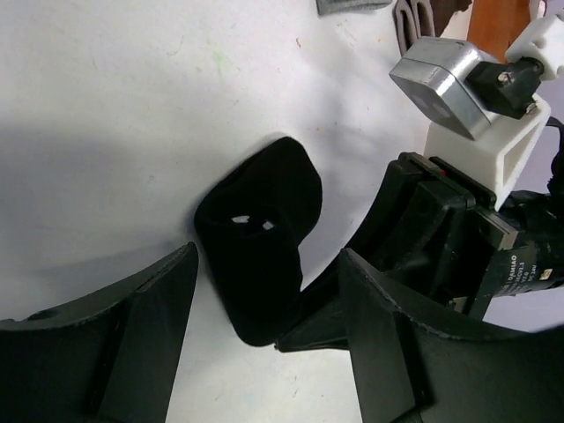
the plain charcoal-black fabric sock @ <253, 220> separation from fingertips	3 centimetres
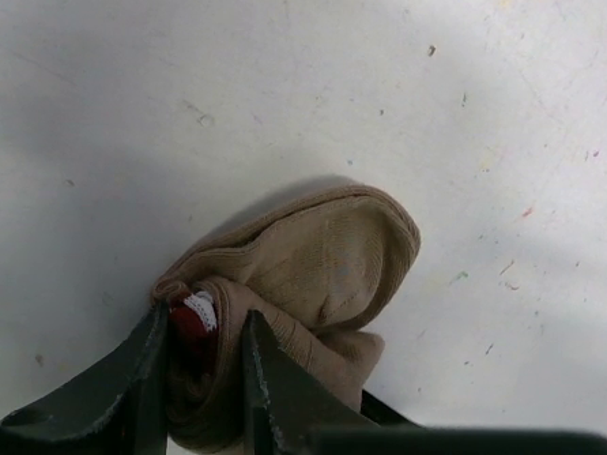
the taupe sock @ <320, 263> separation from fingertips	4 centimetres
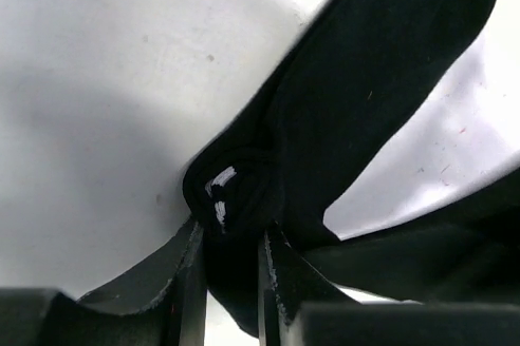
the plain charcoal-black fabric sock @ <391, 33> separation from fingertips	10 centimetres
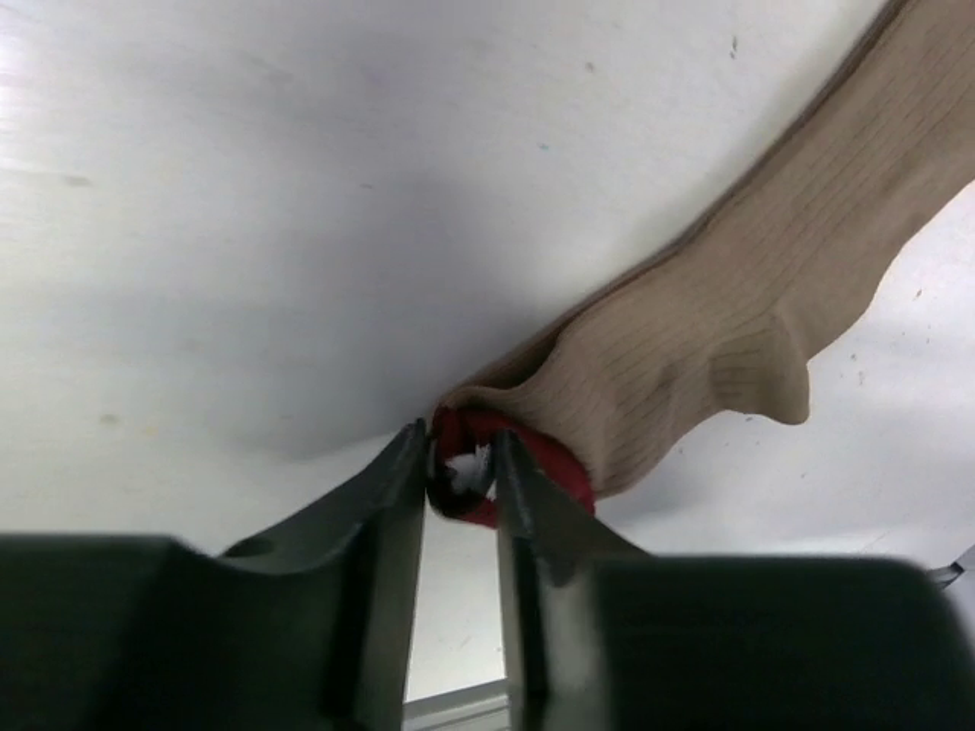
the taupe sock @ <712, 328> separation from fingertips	8 centimetres
